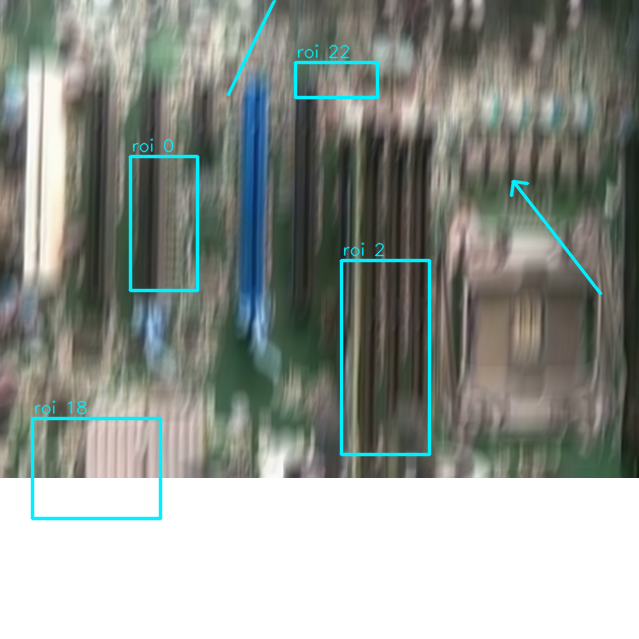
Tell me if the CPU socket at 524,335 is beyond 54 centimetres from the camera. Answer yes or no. No.
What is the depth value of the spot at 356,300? 23.0 centimetres.
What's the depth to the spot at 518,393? 24.4 centimetres.
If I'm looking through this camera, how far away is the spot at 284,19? 23.8 centimetres.
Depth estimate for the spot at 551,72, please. 24.4 centimetres.
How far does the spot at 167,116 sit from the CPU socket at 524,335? 17.6 centimetres.
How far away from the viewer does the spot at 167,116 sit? 23.5 centimetres.
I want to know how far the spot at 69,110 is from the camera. 23.5 centimetres.
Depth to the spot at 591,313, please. 24.7 centimetres.
